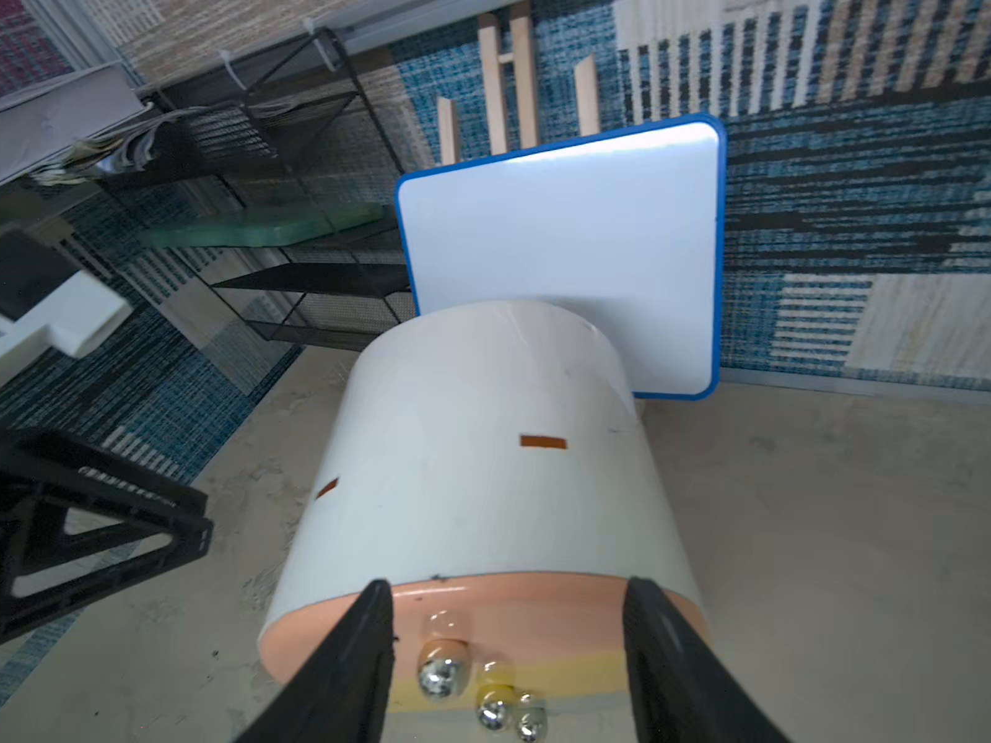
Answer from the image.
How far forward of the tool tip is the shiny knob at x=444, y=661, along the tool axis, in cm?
roughly 4.0 cm
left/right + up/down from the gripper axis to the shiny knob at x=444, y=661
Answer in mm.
left: 28 mm and down: 89 mm
